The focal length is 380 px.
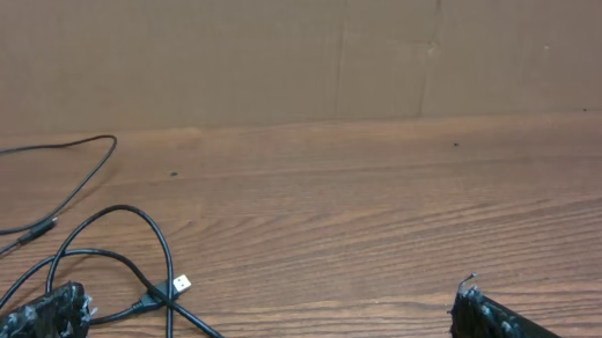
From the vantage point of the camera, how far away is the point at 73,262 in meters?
0.334

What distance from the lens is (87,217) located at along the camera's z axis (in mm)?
393

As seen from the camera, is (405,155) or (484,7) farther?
(484,7)

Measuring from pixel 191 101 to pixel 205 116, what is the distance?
1.27 inches

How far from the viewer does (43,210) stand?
0.401 m

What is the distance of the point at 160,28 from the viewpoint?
1.750 ft

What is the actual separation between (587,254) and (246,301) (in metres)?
0.320

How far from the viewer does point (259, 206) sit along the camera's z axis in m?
0.418

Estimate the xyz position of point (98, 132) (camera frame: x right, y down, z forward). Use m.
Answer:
(-0.325, -0.059, 0.584)

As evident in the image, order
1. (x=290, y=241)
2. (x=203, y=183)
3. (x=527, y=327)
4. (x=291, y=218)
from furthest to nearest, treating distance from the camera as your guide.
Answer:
1. (x=203, y=183)
2. (x=291, y=218)
3. (x=290, y=241)
4. (x=527, y=327)

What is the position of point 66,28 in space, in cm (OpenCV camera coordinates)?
(-33.4, -20.0, 51.3)

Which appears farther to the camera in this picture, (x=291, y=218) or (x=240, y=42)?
(x=240, y=42)

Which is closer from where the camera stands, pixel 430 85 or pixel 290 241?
pixel 290 241

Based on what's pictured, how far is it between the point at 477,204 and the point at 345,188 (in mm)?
147

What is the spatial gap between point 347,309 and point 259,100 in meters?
0.391

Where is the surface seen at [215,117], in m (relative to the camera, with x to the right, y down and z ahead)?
(-0.139, -0.084, 0.606)

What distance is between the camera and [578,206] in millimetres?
434

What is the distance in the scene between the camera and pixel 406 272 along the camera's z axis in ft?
1.103

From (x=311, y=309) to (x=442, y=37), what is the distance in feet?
1.602

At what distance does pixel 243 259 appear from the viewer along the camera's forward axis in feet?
1.128

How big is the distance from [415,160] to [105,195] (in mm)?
396

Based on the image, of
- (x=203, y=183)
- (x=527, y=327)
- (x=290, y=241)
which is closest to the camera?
(x=527, y=327)

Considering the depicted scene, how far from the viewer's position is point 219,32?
0.549m
